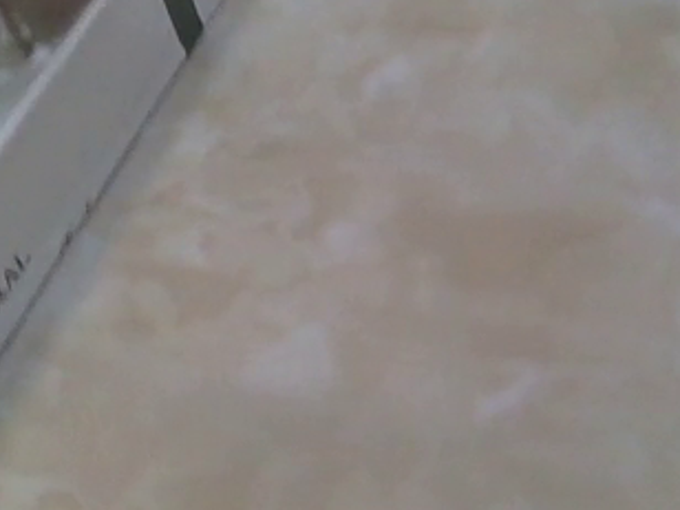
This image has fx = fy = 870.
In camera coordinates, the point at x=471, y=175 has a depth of 0.225 m.
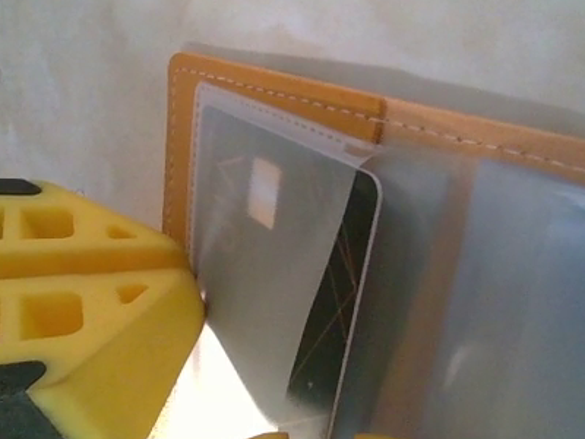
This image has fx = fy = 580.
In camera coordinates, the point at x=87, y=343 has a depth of 0.095 m.
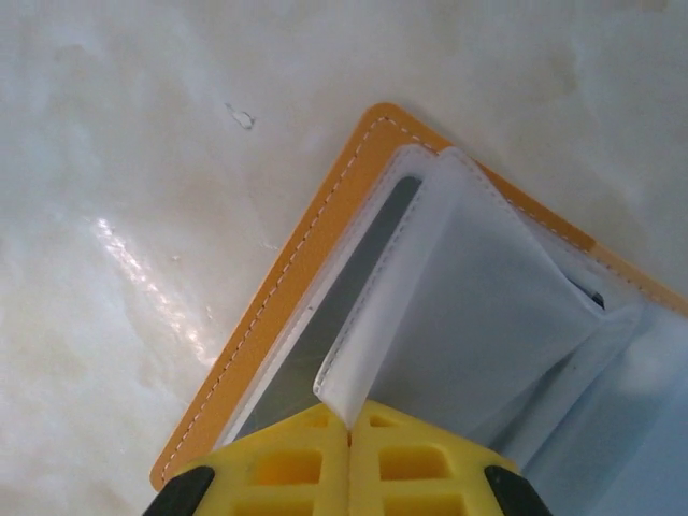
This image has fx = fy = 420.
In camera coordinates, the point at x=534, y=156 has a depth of 0.097 m.
